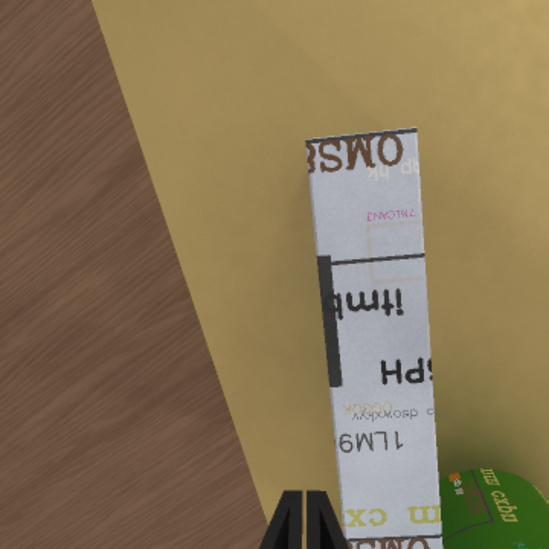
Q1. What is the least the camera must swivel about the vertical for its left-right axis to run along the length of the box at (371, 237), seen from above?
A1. around 84 deg

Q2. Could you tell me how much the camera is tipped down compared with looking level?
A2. around 77 deg

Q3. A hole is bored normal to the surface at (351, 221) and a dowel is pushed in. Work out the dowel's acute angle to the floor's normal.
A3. around 0 deg

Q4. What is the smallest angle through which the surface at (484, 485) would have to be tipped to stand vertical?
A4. around 4 deg

